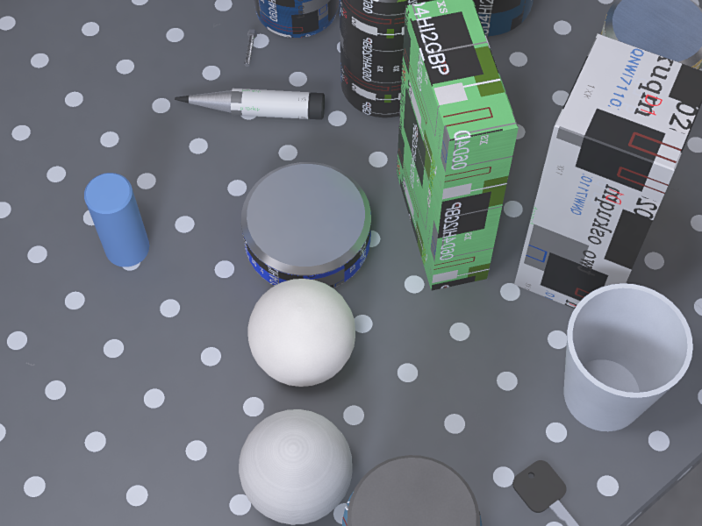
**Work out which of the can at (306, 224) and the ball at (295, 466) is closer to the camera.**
ball

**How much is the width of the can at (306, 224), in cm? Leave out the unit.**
8.4

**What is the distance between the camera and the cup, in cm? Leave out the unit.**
77.4

